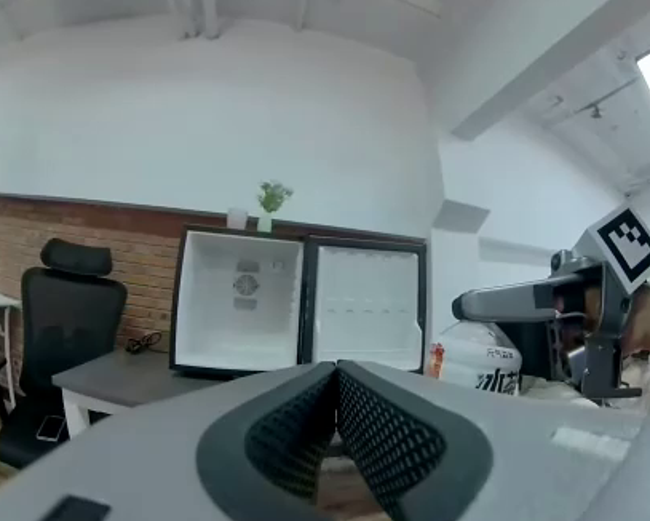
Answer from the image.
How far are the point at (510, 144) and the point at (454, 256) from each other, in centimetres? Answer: roughly 151.9 cm
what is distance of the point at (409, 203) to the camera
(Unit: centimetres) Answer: roughly 150.7 cm
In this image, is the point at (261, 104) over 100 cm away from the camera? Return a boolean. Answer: true
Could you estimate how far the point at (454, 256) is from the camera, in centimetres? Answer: roughly 148.6 cm
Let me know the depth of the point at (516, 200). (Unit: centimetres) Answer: roughly 174.0 cm
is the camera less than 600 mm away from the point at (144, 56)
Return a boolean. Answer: false
